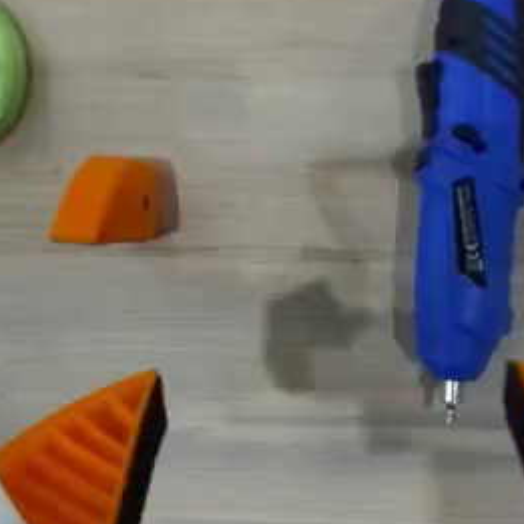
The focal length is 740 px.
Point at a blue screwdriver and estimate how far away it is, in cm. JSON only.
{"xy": [478, 77], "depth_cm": 33.0}
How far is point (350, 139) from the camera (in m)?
0.373
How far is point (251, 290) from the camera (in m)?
0.389
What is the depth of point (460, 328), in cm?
34.2
